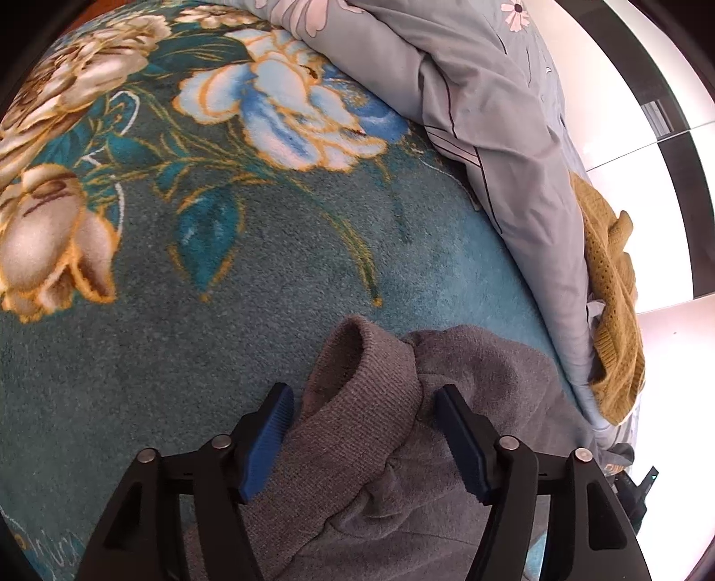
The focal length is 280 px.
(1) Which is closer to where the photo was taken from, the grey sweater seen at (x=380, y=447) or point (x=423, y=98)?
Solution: The grey sweater seen at (x=380, y=447)
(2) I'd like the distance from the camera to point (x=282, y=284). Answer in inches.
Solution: Approximately 4.9 inches
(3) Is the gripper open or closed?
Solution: It is open
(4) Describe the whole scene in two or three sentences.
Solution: A black two-fingered gripper is positioned over a crumpled grey piece of clothing lying on a teal cover with large blue and beige flowers. Folded pale grey bedding runs along the far side, with a mustard-yellow cloth lying against it. White furniture or panels with dark strips can be seen at the upper right.
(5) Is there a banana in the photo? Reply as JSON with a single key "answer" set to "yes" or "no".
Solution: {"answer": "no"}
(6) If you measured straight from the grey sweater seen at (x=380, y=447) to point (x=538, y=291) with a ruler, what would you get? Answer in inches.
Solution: Approximately 8.8 inches
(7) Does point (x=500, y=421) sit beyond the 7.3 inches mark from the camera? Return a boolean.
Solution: False
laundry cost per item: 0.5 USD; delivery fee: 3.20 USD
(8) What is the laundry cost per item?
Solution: 0.5 USD
